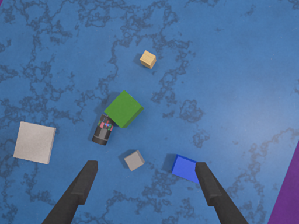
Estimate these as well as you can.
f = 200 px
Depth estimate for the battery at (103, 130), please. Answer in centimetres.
It's 42.6 cm away.

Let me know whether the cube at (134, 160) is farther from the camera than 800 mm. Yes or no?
No.

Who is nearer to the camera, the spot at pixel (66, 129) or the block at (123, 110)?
Going with the block at (123, 110).

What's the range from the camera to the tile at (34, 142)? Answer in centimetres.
46.2 cm.

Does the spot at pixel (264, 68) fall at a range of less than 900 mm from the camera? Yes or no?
Yes.

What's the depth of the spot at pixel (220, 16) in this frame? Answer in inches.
About 17.9 in from the camera.

